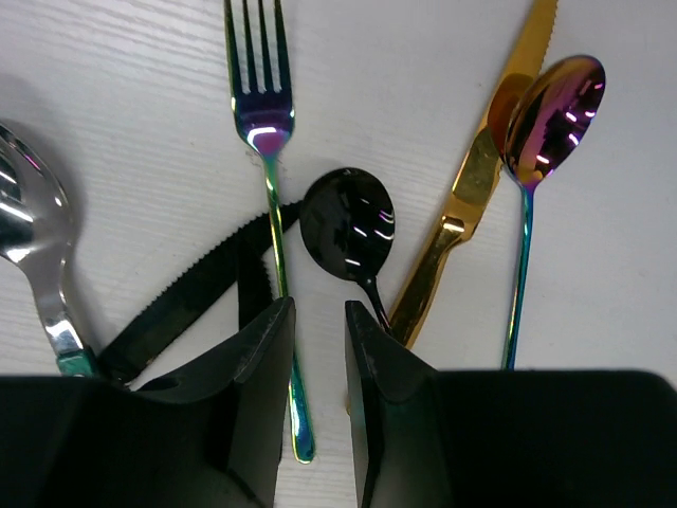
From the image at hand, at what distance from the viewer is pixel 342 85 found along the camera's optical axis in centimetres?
16.5

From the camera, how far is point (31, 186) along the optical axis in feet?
0.458

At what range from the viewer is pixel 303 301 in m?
0.186

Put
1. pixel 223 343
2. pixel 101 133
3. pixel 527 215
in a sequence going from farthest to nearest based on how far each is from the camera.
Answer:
pixel 527 215
pixel 101 133
pixel 223 343

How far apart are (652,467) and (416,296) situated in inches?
6.47

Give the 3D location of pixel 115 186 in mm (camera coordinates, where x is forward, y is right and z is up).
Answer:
(161, -86, 29)

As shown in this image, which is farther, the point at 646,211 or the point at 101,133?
the point at 646,211

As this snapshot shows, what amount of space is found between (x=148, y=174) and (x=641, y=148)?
22.2 cm

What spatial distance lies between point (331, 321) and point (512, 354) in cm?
9.7

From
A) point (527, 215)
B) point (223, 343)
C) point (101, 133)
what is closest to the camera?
point (223, 343)

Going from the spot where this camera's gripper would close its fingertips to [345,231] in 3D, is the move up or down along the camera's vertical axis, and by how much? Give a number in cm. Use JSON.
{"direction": "up", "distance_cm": 2.9}

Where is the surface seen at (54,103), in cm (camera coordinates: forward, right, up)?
(15.0, -10.3, 5.8)

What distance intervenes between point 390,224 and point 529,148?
0.068 metres

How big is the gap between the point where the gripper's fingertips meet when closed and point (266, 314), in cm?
2.9

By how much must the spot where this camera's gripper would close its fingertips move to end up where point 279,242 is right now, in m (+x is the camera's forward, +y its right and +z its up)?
(0.025, -0.018, 0.024)

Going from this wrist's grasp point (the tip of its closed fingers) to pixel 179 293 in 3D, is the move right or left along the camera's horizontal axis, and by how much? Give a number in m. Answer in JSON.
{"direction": "left", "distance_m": 0.060}

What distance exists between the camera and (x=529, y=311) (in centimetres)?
20.8

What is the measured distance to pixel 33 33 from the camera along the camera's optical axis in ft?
0.470

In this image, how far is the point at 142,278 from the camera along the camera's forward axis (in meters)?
0.172

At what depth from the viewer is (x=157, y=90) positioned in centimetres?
15.4

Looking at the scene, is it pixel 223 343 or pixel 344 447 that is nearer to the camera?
pixel 223 343

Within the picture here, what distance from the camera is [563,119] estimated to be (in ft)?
0.538

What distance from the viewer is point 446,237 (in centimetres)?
18.7

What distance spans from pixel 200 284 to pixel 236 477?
0.373 ft

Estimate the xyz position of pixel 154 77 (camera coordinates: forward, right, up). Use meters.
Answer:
(0.153, -0.067, 0.068)

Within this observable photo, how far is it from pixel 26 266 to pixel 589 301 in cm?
25.5

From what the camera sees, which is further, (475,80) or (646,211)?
(646,211)
